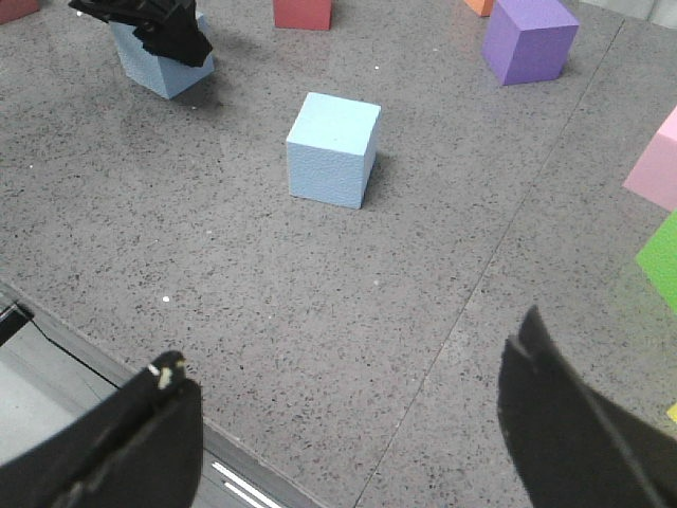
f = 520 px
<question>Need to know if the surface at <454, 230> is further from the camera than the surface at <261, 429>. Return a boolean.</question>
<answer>True</answer>
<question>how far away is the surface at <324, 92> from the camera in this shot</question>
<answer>About 510 millimetres</answer>
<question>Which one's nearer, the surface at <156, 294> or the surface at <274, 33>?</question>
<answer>The surface at <156, 294></answer>
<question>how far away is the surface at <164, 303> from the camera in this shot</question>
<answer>About 361 millimetres</answer>
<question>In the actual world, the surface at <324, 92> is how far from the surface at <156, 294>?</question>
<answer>About 260 millimetres</answer>
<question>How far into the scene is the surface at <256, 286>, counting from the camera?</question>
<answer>About 372 millimetres</answer>
